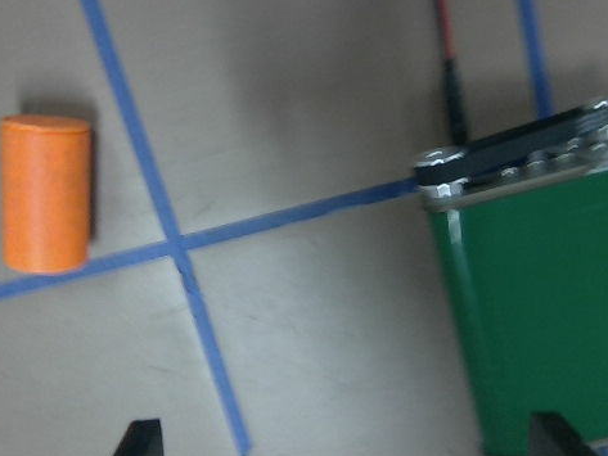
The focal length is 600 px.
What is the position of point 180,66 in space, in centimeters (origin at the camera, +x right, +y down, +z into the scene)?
(-7.2, -9.4, 34.4)

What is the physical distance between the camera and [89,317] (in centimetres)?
38.1

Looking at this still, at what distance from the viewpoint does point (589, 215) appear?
308 millimetres

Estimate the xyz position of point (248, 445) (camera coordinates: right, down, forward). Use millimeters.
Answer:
(-38, 149, 412)

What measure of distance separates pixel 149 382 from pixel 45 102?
0.190 meters

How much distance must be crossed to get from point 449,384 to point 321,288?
0.113 metres

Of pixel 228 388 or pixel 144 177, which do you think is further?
pixel 228 388

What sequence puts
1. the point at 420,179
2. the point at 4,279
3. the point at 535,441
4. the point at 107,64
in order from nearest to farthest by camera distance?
the point at 535,441 → the point at 420,179 → the point at 107,64 → the point at 4,279

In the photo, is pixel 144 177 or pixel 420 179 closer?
pixel 420 179

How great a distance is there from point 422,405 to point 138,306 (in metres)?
0.202

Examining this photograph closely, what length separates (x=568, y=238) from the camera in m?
0.310

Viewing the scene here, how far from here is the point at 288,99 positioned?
35.2 cm

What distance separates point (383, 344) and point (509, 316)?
10.2 centimetres

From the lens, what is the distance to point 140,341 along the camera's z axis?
0.388m

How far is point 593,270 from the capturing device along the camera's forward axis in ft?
1.033

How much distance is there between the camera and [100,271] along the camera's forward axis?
374mm

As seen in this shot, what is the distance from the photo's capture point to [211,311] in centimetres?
38.5

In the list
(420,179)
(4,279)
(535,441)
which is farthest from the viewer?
(4,279)

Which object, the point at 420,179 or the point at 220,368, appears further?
the point at 220,368

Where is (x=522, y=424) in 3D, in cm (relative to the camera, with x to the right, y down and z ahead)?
(12.0, 10.8, 33.3)

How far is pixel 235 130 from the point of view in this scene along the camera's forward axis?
35.5cm

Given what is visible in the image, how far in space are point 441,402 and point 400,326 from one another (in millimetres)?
65

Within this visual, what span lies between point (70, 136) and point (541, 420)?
269mm
